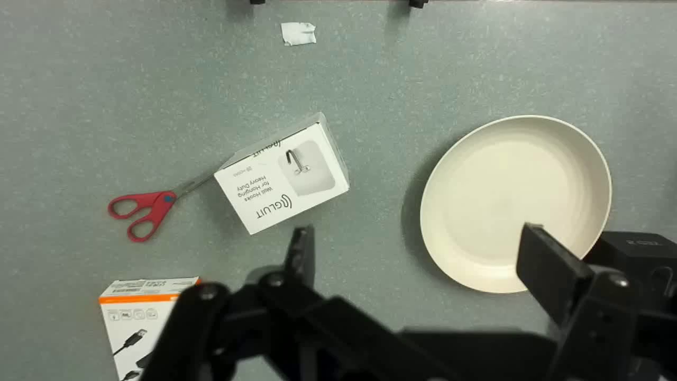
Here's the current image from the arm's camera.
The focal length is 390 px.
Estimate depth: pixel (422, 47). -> roughly 48.5 cm
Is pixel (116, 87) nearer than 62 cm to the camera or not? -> yes
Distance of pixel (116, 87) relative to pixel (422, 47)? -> roughly 39.2 cm
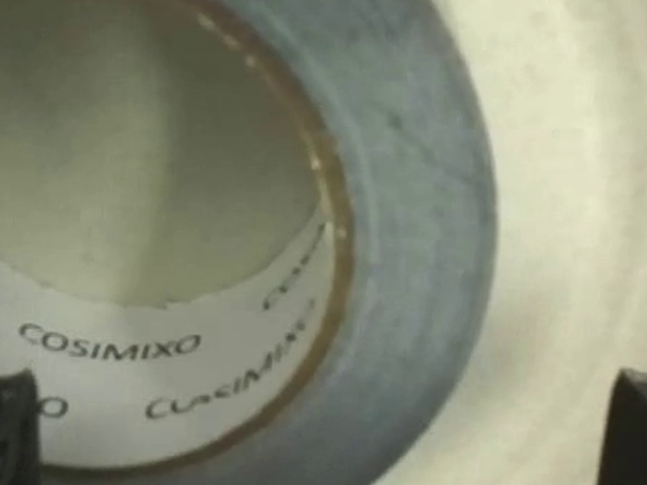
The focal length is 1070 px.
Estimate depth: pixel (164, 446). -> roughly 17.1 cm
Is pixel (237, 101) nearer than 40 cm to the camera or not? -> yes
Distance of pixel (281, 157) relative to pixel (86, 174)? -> roughly 3.7 cm
